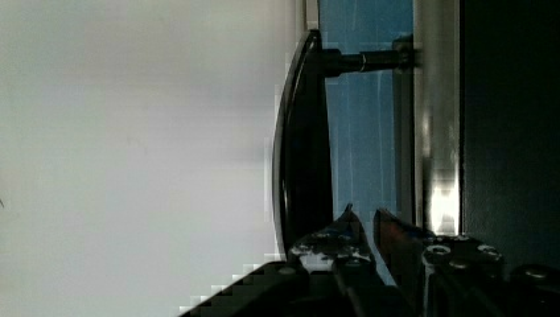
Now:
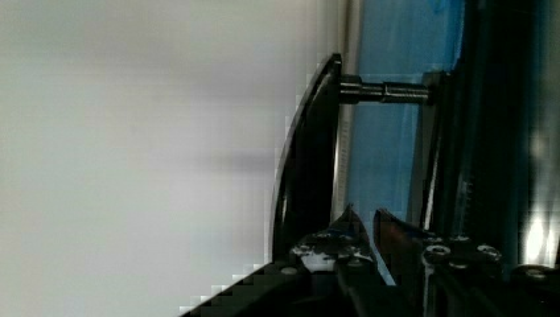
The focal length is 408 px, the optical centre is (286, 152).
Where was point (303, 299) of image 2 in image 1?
on the gripper
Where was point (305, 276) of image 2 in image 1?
on the gripper
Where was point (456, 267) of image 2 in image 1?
on the gripper
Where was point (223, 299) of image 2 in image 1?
on the gripper
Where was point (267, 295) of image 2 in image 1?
on the gripper
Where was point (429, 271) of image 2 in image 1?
on the gripper
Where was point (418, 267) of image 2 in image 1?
on the gripper
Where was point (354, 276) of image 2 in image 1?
on the gripper
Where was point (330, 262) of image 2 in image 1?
on the gripper
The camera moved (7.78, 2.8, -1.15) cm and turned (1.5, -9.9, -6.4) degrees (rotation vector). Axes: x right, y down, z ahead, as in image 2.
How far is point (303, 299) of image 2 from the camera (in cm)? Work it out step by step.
Match in image 1: it moves with the camera, so can't triangulate
Depth ≈ 10.5 cm
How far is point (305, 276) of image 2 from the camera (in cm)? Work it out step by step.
Match in image 1: it moves with the camera, so can't triangulate
Depth ≈ 10.9 cm
